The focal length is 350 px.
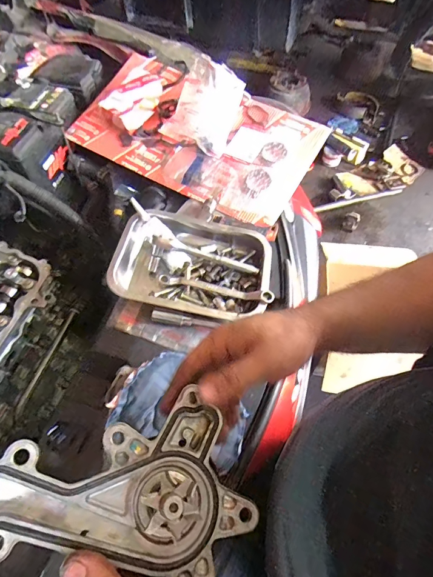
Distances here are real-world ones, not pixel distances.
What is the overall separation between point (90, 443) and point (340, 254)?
3.909 feet

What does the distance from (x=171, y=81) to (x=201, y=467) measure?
89.2 cm

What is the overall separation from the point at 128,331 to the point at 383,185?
79.70 inches

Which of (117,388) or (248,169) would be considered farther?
(248,169)

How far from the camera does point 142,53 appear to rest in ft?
2.908

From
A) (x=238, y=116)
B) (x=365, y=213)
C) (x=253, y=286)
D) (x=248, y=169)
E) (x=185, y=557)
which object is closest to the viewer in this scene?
(x=185, y=557)

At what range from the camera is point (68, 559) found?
0.715 ft

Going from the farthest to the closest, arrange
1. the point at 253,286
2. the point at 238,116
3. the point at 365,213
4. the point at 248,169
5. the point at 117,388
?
the point at 365,213 → the point at 238,116 → the point at 248,169 → the point at 253,286 → the point at 117,388

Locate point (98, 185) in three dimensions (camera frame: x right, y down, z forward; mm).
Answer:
(-284, -248, 840)

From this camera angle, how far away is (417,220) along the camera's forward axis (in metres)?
1.972

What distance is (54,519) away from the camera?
9.34 inches

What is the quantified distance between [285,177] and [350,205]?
1.436 meters

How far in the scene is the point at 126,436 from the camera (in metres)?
0.263

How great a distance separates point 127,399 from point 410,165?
230.1 cm

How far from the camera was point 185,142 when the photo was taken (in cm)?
74.8

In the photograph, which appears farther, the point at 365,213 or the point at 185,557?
the point at 365,213

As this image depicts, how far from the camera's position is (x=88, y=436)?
831 mm

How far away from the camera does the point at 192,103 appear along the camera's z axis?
745 mm

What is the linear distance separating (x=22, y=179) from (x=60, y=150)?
0.137m

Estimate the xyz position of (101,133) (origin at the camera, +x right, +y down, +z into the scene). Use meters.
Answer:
(-0.265, -0.357, 0.802)

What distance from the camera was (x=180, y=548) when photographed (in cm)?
24.4

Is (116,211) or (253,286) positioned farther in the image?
(116,211)

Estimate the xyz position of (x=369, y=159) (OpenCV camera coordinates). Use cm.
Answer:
(94.1, -79.5, 215.0)
